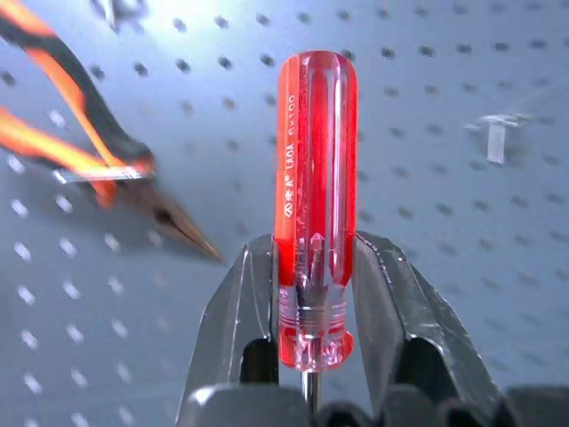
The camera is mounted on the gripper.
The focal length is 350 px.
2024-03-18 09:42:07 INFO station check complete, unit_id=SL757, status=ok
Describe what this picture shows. A dark gripper holds a screwdriver with a red, partly transparent handle above a grey perforated surface, with orange and black pliers off to the left.
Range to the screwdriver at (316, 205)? 3.8 in
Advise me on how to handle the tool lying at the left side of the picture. Hold the pliers by their orange and black handles and keep clear of the pointed jaws.
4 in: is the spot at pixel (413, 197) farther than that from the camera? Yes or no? yes
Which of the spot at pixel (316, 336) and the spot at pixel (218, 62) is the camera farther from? the spot at pixel (218, 62)
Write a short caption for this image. A gripper holds a red screwdriver over a perforated panel.
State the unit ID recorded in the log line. The unit ID is SL757.
